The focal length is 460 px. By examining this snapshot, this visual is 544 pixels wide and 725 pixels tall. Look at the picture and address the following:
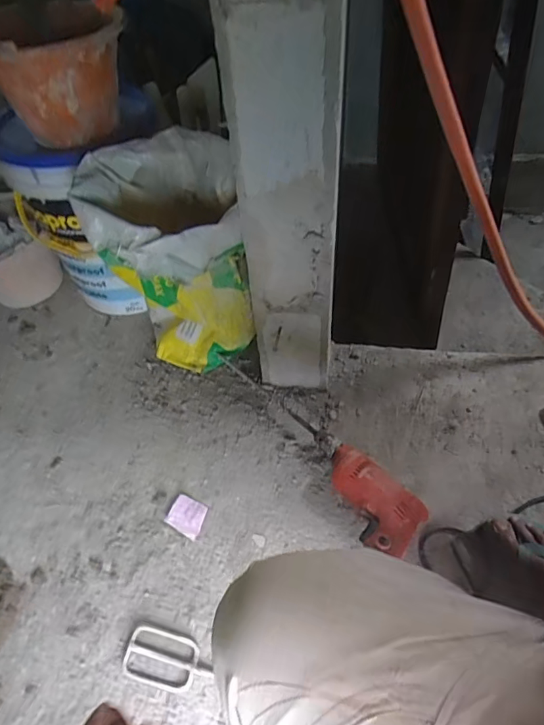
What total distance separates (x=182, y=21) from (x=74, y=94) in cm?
49.8

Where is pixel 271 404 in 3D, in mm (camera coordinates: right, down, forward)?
(-2, 80, 884)

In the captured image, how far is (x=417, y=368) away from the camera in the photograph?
2.993 ft

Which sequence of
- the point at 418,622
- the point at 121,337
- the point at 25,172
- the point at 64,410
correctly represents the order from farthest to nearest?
the point at 121,337, the point at 64,410, the point at 25,172, the point at 418,622

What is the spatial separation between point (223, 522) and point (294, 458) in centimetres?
16.1

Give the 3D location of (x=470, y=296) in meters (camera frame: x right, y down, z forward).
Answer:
(0.556, -0.185, 1.301)

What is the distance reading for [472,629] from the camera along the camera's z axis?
32.7 centimetres

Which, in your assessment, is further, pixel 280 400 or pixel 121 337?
pixel 121 337

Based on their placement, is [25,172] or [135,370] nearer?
[25,172]

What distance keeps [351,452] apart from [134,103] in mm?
768

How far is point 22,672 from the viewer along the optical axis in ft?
2.101

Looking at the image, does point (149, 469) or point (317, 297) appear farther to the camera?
point (149, 469)

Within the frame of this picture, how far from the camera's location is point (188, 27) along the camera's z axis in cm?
106.4

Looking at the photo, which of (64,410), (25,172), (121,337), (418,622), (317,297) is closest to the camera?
(418,622)

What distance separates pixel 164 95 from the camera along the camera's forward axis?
126.2 cm

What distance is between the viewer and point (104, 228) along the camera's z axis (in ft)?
2.206

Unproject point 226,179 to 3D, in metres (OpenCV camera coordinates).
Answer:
(-0.075, -0.306, 0.775)

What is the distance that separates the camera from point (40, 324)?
3.486 ft

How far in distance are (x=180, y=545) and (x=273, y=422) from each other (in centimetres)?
26.6

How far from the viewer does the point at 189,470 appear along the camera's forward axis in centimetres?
81.1

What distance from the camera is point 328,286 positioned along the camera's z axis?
682mm

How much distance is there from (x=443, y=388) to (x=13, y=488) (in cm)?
80.1

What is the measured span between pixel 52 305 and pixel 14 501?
1.560 ft
